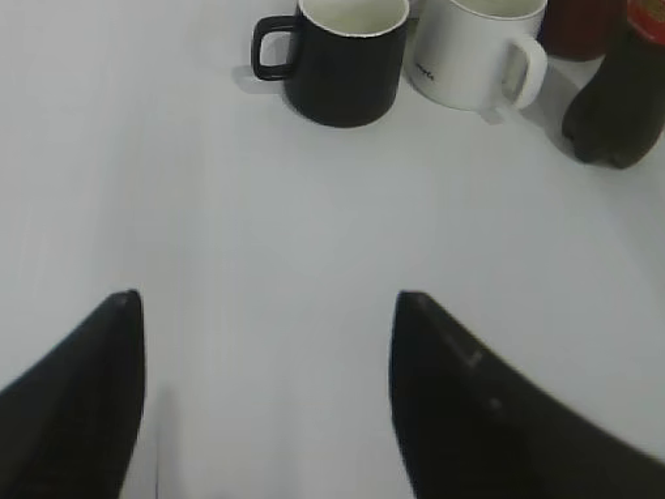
which way to nudge the arm for the black cup, left or right -> Right
camera to the black cup distance pls -> About 45.0 cm
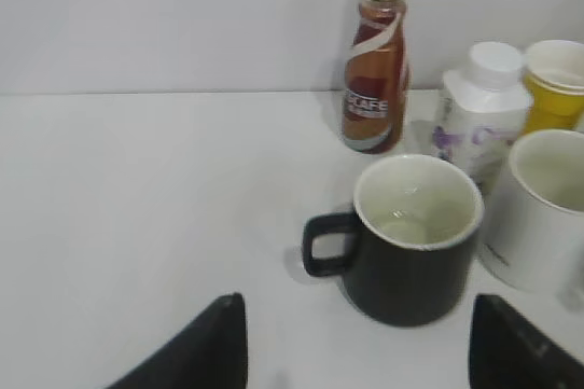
which way to nudge the arm for the black cup, left or right -> Right
camera to the black cup distance pls -> About 39.6 cm
